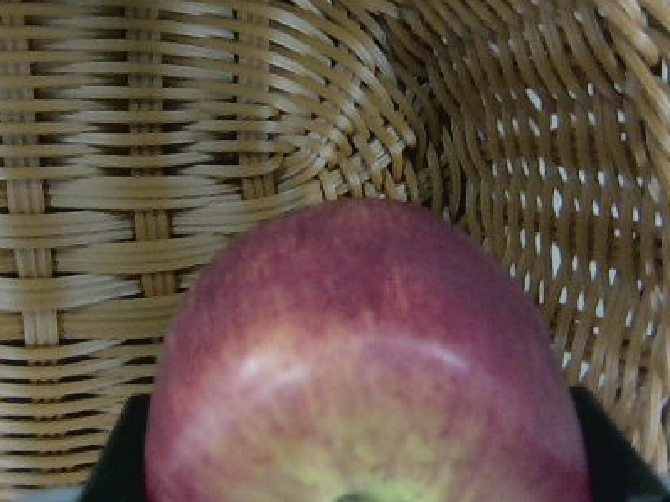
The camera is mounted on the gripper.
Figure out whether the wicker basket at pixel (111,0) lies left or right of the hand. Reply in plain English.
The wicker basket at pixel (111,0) lies to the gripper's left.
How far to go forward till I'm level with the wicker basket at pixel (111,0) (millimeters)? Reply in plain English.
Only counting the approach direction, the wicker basket at pixel (111,0) is forward of the fingertip plane by 44 mm.
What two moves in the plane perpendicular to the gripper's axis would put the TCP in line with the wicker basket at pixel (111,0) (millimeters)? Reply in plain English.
In the gripper's own frame, pointing the fingers straight at the wicker basket at pixel (111,0) calls for a shift of 58 mm left and 89 mm up.
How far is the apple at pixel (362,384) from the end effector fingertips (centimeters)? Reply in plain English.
The Euclidean distance from the gripper fingertips to the apple at pixel (362,384) is 3.1 cm.
